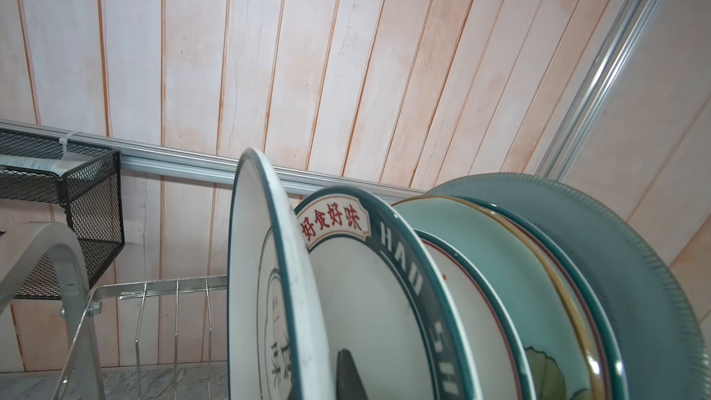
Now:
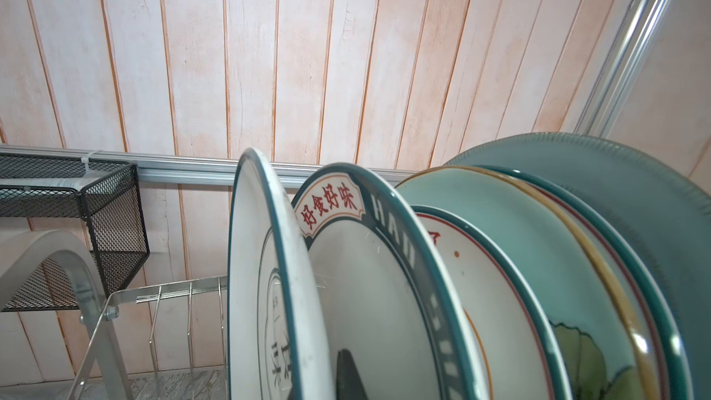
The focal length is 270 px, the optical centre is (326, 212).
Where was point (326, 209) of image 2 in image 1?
[327, 224]
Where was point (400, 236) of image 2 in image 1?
[407, 264]
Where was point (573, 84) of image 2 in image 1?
[542, 123]
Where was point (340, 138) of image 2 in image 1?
[330, 147]
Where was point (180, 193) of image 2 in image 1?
[162, 185]
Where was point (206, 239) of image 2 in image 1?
[185, 233]
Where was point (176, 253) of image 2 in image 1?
[151, 245]
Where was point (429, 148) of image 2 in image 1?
[412, 166]
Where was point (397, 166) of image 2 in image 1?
[382, 179]
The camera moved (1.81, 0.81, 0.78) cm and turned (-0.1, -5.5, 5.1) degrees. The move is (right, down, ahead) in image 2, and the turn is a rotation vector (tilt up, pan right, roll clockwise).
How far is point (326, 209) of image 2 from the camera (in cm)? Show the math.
Same point in image 1: (327, 224)
Lens distortion: small
With the camera's turn undone = (327, 224) rotated by (0.1, 5.5, -5.1) degrees = (354, 222)
Shift in x = 354 − 326 = 28 px
Pixels from centre = 354 − 326 = 28 px
Depth = (focal length × move right − pixels from centre × move ahead) / shift = (270 × 1.81 − 28 × 0.78) / 28 = (488.7 − 21.84) / 28 = 466.86 / 28 = 16.7 cm
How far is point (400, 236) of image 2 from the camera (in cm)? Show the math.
Same point in image 1: (407, 264)
Lens distortion: small
With the camera's turn undone = (407, 264) rotated by (0.1, 5.5, -5.1) degrees = (441, 256)
Shift in x = 441 − 400 = 41 px
Pixels from centre = 441 − 326 = 115 px
Depth = (focal length × move right − pixels from centre × move ahead) / shift = (270 × 1.81 − 115 × 0.78) / 41 = (488.7 − 89.7) / 41 = 399 / 41 = 9.7 cm
